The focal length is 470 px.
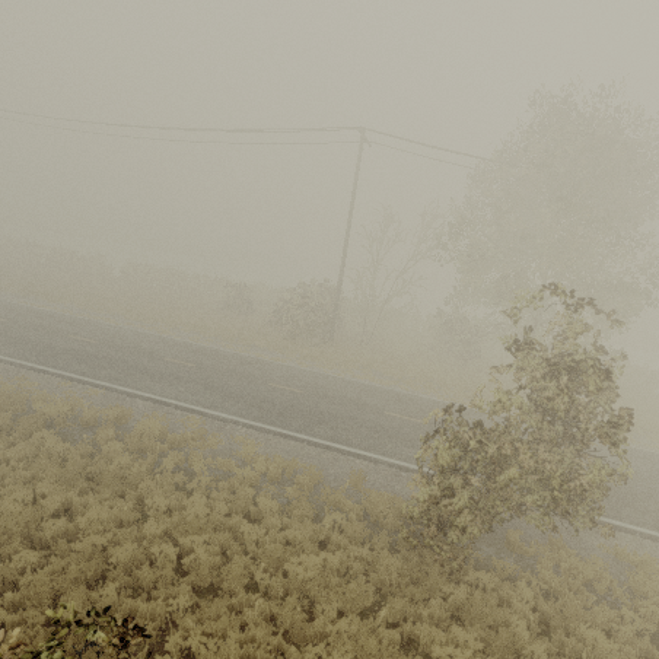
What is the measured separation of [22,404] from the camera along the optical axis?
15.1 metres

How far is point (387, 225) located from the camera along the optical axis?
28188mm

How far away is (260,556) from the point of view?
9179 millimetres

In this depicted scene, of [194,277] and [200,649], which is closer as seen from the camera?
[200,649]

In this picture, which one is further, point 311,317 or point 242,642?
point 311,317

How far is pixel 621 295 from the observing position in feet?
67.2

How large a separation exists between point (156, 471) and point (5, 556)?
363 cm

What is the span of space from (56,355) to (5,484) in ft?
31.0

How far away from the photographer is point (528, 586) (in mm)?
9382

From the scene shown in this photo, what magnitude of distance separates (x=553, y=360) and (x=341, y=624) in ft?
23.0

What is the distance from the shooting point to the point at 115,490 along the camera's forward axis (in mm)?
11138

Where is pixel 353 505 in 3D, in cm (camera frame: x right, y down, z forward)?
(62, 438, 1116)

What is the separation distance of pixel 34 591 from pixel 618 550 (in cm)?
1245

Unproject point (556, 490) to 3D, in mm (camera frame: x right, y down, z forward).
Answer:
(4478, 3188, 8568)

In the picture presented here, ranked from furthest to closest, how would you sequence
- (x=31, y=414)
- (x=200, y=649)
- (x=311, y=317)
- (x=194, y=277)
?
(x=194, y=277) → (x=311, y=317) → (x=31, y=414) → (x=200, y=649)

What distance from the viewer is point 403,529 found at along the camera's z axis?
971 centimetres

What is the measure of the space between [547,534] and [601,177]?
15.9m

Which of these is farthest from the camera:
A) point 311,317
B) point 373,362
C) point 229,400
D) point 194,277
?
point 194,277

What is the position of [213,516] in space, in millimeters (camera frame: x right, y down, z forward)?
(-2577, 4253, 10371)

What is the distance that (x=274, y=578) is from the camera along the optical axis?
28.3 feet

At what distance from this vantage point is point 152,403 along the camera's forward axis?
16.6 meters
